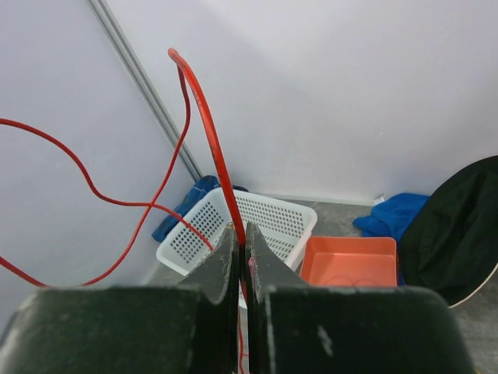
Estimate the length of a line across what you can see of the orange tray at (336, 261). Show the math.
Actual span ≈ 18.9 cm
Edges: (304, 260), (396, 262)
Span in the image = √((396 - 304)² + (262 - 260)²) = 92 px
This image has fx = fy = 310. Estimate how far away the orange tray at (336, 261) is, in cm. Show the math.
Distance = focal length × actual span / span in the image = 310 × 18.9 / 92 = 63.7 cm
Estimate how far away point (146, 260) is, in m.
0.93
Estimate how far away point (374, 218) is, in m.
0.69
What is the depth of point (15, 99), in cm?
62.4
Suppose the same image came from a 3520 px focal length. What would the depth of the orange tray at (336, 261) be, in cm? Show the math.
Distance = focal length × actual span / span in the image = 3520 × 18.9 / 92 = 723.1 cm
